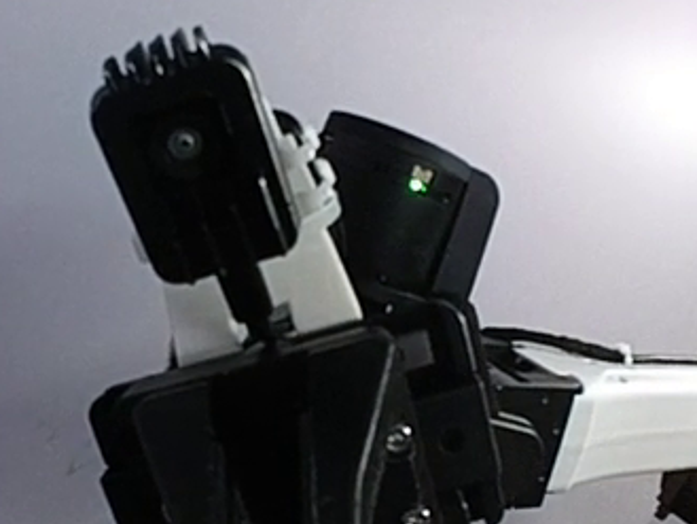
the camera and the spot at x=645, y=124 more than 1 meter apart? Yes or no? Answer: no
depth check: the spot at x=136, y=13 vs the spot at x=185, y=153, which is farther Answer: the spot at x=136, y=13
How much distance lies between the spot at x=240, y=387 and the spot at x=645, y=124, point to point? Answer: around 0.530 meters
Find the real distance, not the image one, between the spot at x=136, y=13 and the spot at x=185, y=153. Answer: around 0.432 meters
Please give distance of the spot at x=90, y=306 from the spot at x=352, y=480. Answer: around 0.464 meters
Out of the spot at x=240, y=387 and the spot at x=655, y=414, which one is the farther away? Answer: the spot at x=655, y=414
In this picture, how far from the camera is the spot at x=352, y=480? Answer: around 0.122 meters
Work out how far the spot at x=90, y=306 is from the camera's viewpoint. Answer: around 0.538 meters
